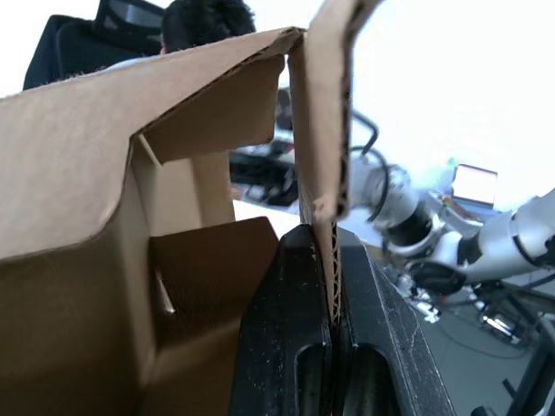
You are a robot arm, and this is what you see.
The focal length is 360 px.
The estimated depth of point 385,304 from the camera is 6.6cm.
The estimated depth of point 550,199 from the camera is 31.1cm.
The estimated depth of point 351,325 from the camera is 6.1cm.
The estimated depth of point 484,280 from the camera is 37.7cm.
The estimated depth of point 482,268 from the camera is 36.7cm.
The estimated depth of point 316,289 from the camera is 6.7cm.
